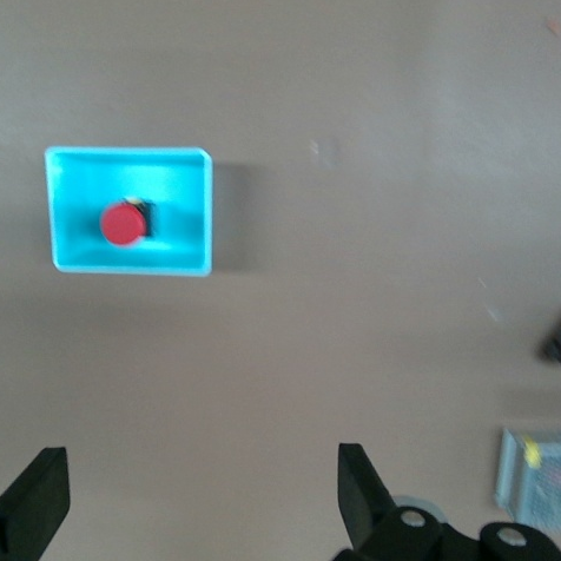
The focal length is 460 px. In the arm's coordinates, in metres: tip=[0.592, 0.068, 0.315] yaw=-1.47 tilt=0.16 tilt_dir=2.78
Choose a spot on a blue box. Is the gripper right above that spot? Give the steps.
Blue box: at (91, 180)
Where the gripper would land: (246, 271)
Offset right in the image ~ -0.157 m
Offset up in the image ~ 0.097 m
Image right, in the arm's axes = (cos(yaw), sin(yaw)) = (cos(-1.47), sin(-1.47)) = (0.101, -0.995)
Image up, in the arm's axes = (-sin(yaw), cos(yaw)) = (0.995, 0.101)
Move = offset right * image right + offset up * image up = -0.157 * (0.101, -0.995) + 0.097 * (0.995, 0.101) = (0.081, 0.166) m
Target = tip + move = (0.592, 0.068) + (0.081, 0.166) = (0.673, 0.234) m
Distance to move = sqrt(0.081**2 + 0.166**2) = 0.185 m
Lined up (within 0.02 m)? 0.185 >= 0.02, so no
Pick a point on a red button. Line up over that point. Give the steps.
Red button: at (121, 222)
Where the gripper would land: (246, 271)
Offset right in the image ~ -0.102 m
Offset up in the image ~ 0.062 m
Image right, in the arm's axes = (cos(yaw), sin(yaw)) = (cos(-1.47), sin(-1.47)) = (0.101, -0.995)
Image up, in the arm's axes = (-sin(yaw), cos(yaw)) = (0.995, 0.101)
Move = offset right * image right + offset up * image up = -0.102 * (0.101, -0.995) + 0.062 * (0.995, 0.101) = (0.051, 0.108) m
Target = tip + move = (0.592, 0.068) + (0.051, 0.108) = (0.643, 0.176) m
Distance to move = sqrt(0.051**2 + 0.108**2) = 0.119 m
Lined up to begin with (within 0.02 m)? 0.119 >= 0.02, so no
